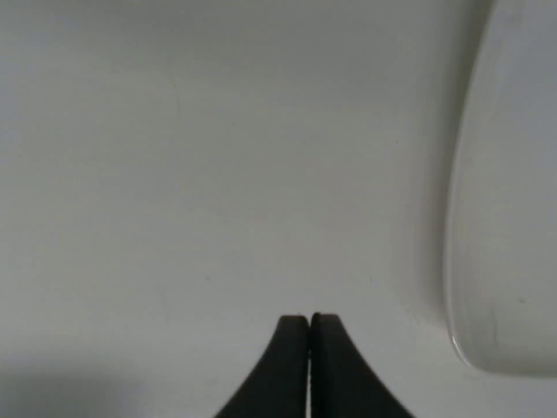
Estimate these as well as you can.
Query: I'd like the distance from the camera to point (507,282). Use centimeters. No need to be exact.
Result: It's roughly 28cm from the lens.
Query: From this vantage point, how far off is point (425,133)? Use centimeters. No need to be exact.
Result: It's roughly 25cm from the lens.
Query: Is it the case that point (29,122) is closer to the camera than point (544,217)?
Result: yes
